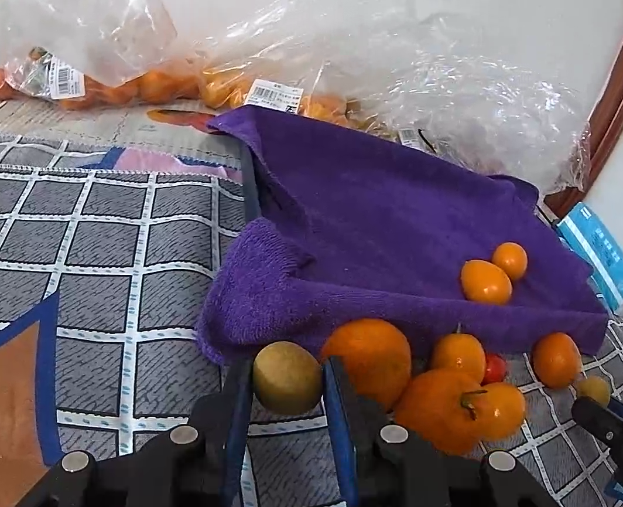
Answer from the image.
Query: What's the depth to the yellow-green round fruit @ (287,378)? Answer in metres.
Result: 0.106
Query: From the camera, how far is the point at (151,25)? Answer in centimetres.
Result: 18.8
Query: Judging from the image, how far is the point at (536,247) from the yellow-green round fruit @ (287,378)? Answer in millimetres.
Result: 346
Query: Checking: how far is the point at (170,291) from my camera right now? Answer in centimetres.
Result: 15.1
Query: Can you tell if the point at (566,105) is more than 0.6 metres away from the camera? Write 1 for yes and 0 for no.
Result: 0
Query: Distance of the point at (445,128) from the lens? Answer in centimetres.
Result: 37.0
